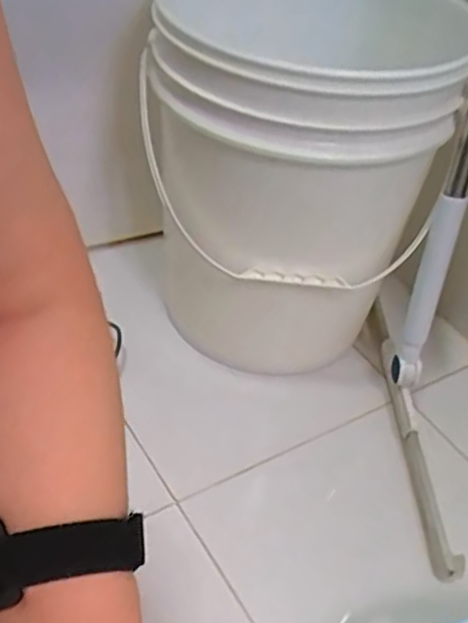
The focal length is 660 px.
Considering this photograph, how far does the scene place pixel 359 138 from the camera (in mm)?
552

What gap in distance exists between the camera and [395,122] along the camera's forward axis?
54.4 centimetres

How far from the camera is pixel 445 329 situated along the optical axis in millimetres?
845

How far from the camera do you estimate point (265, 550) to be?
2.105 feet

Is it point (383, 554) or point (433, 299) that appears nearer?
point (383, 554)

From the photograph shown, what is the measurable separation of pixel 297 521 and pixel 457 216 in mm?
333

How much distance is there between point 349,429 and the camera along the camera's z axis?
707 millimetres

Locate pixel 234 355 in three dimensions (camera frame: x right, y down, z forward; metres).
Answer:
(0.000, 0.049, 0.720)

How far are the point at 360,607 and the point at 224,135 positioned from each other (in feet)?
1.45

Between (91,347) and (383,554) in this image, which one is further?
(383,554)

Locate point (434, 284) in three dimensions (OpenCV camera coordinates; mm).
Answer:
(229, -30, 771)

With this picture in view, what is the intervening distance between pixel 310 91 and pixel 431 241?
26.3 centimetres

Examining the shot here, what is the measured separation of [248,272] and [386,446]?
23.2 cm

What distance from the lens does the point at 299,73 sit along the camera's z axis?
0.52 meters

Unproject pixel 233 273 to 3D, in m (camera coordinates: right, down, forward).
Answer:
(-0.001, -0.036, 0.640)

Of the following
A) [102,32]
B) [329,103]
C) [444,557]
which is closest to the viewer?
[329,103]

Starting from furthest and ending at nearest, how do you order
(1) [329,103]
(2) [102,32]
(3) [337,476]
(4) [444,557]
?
1. (2) [102,32]
2. (3) [337,476]
3. (4) [444,557]
4. (1) [329,103]

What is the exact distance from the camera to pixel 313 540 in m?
0.64

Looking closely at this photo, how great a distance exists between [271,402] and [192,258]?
18.7 cm

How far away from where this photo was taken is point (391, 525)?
626mm

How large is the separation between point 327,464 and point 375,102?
35.1cm

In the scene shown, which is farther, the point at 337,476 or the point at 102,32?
the point at 102,32

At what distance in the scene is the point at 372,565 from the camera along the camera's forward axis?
2.022ft
